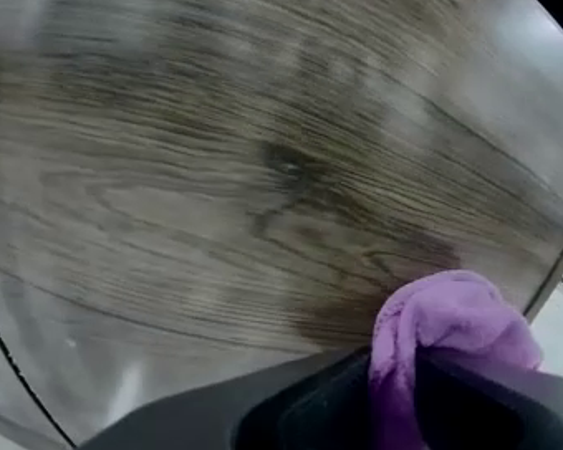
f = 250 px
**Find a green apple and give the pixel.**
I can't see the green apple here.

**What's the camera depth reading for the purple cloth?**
0.082 meters

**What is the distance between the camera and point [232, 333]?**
0.120 meters

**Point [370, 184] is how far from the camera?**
0.089 meters

